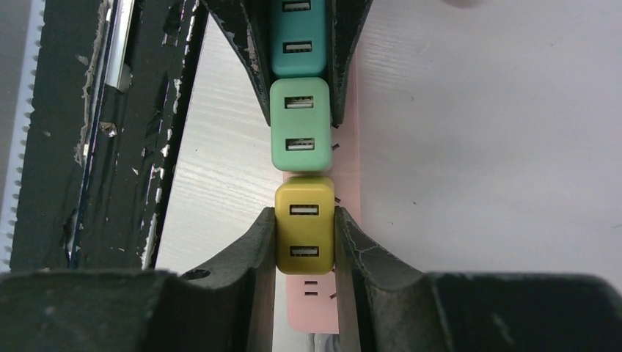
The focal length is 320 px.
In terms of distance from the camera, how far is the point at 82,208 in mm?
243

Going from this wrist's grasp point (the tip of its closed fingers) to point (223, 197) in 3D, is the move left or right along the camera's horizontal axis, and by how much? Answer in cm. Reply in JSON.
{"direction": "left", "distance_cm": 6.1}

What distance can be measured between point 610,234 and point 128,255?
336mm

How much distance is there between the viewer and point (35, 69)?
23.9 centimetres

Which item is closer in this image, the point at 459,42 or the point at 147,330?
the point at 147,330

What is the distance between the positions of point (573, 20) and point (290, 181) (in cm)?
20.6

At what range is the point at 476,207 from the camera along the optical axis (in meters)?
0.211

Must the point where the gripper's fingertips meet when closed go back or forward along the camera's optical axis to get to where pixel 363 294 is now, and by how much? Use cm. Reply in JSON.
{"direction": "back", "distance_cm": 8.5}

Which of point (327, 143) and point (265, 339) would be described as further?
point (327, 143)

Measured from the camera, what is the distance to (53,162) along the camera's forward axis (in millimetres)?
240

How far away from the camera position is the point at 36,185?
244 millimetres

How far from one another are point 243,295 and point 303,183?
75 millimetres

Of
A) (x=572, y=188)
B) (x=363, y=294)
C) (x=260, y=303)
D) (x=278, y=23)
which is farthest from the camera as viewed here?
(x=572, y=188)

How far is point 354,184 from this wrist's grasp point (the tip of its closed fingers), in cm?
7.2

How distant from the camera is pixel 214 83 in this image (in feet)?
0.742

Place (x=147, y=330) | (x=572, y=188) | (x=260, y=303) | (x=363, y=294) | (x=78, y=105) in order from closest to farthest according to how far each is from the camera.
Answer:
(x=147, y=330) → (x=363, y=294) → (x=260, y=303) → (x=572, y=188) → (x=78, y=105)

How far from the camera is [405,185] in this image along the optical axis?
8.48 inches

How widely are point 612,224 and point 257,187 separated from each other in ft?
0.770

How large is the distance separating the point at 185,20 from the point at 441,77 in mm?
182

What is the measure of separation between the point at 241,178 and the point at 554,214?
0.696 ft

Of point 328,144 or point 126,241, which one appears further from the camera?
point 126,241

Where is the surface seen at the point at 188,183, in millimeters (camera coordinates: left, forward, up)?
(90, 234, -5)

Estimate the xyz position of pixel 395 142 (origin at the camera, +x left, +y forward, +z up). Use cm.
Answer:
(-5.8, 21.4, 2.3)

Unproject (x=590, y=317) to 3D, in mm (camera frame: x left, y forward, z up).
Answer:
(-28, 31, -14)

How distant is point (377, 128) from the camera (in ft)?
0.705

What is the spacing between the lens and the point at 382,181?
0.217m

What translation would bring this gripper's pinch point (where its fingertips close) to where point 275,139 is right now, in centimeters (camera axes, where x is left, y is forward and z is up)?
(1.3, -1.3, 3.3)
